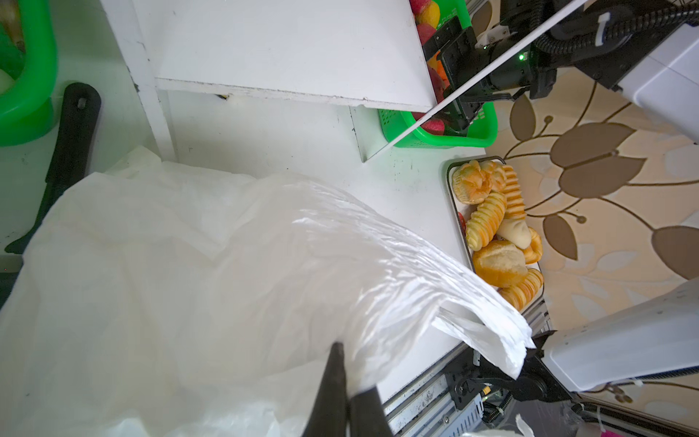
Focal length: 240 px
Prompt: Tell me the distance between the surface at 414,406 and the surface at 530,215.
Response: About 539 millimeters apart.

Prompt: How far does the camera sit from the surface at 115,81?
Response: I'd estimate 280 millimeters.

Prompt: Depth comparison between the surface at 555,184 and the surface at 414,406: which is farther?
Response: The surface at 555,184 is the more distant one.

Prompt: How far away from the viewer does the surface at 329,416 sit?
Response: Looks like 61 millimeters.

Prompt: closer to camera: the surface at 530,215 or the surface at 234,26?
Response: The closer one is the surface at 234,26.

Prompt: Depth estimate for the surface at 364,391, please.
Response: I'd say 69 millimeters.

